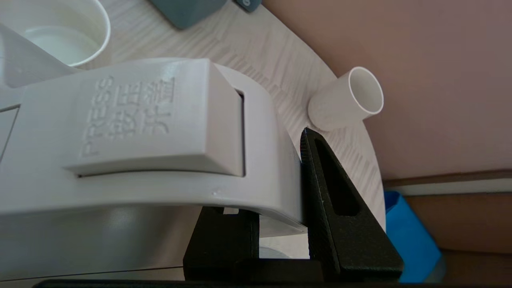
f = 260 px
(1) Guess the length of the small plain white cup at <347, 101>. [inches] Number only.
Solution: 4.6
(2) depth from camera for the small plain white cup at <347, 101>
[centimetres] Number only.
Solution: 37.3
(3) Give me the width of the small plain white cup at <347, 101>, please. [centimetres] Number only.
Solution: 7.1
